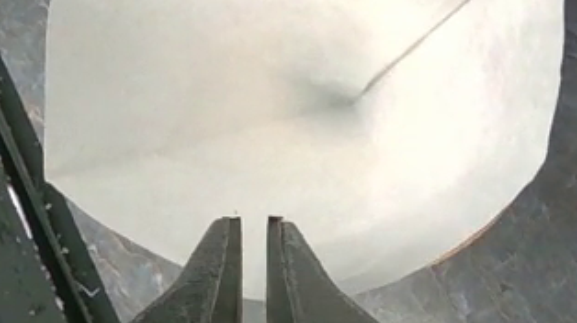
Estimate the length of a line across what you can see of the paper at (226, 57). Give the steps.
Actual size ≈ 11.0 cm
Opposite edges: (48, 52), (559, 69)
Apparent size = √((559 − 48)² + (69 − 52)²) = 511 px
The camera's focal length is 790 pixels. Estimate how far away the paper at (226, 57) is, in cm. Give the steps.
Distance from the camera = focal length × actual size ÷ apparent size = 790 × 11.0 ÷ 511 = 17.0 cm
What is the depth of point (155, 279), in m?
0.413
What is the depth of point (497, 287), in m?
0.364
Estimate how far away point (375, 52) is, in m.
0.173
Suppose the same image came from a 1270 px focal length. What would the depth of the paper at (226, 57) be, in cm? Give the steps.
Distance from the camera = focal length × actual size ÷ apparent size = 1270 × 11.0 ÷ 511 = 27.3 cm
